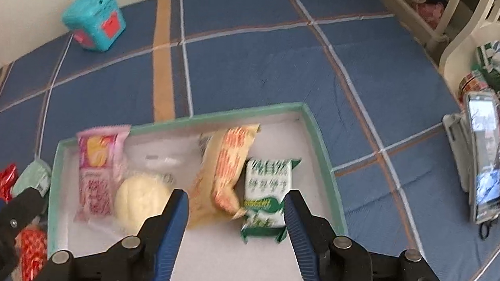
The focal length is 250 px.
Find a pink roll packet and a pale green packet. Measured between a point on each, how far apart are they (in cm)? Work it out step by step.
Pink roll packet: pixel (103, 159), depth ≈ 22.0 cm
Pale green packet: pixel (268, 179), depth ≈ 21.5 cm
Offset across the image ≈ 16.1 cm
Depth offset = 22.0 - 21.5 = 0.5 cm
Distance = √(offset across the image² + depth offset²) = √(16.1² + 0.5²) = 16.1 cm
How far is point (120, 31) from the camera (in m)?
0.37
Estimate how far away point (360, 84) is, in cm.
29.0
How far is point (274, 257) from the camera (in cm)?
20.5
